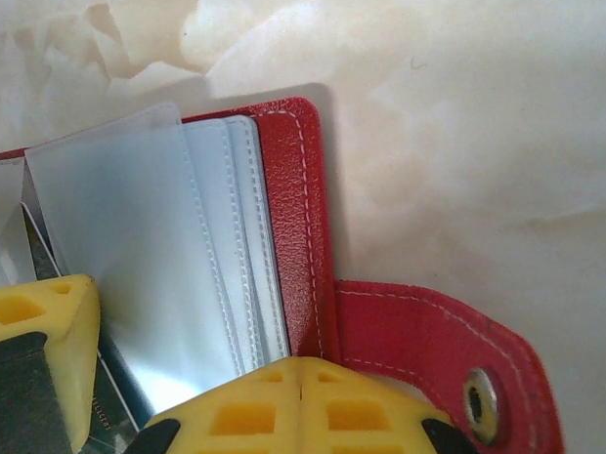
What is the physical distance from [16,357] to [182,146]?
5.3 centimetres

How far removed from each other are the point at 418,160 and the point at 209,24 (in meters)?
0.060

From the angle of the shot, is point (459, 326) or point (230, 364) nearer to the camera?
point (459, 326)

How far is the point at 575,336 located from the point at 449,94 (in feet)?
0.167

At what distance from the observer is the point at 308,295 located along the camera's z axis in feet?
0.283

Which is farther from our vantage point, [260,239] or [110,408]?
[110,408]

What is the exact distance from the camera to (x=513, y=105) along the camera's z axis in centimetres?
6.9

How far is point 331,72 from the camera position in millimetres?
82

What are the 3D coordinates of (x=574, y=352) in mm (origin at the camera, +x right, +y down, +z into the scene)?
(51, 24, 71)

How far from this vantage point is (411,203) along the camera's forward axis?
0.261ft

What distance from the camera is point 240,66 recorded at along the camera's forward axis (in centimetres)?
9.2

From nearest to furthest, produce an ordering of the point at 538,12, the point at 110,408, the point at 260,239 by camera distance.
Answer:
the point at 538,12 → the point at 260,239 → the point at 110,408

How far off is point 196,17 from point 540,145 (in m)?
0.082

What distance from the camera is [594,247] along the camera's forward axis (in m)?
0.067

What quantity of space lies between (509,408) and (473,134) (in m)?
0.050

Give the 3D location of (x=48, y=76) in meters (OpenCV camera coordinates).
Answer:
(-0.081, -0.048, 0.121)

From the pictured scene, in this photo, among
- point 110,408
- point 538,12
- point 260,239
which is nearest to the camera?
point 538,12

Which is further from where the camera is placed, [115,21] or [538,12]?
[115,21]

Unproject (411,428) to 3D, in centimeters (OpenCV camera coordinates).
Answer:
(1.7, 3.2, 6.1)

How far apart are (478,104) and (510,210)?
0.021m

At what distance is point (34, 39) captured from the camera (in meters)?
0.121

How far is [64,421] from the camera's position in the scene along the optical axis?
7.7 centimetres

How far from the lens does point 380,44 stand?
0.077 metres
